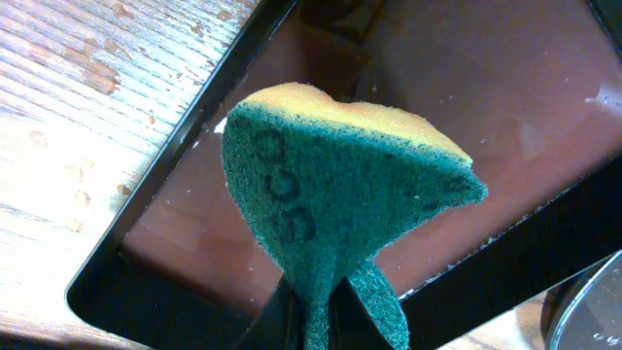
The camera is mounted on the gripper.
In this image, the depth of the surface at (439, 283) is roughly 20 cm.
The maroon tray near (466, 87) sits 14 cm from the camera.
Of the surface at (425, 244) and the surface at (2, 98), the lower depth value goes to the surface at (2, 98).
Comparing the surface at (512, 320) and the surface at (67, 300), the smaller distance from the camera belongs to the surface at (67, 300).
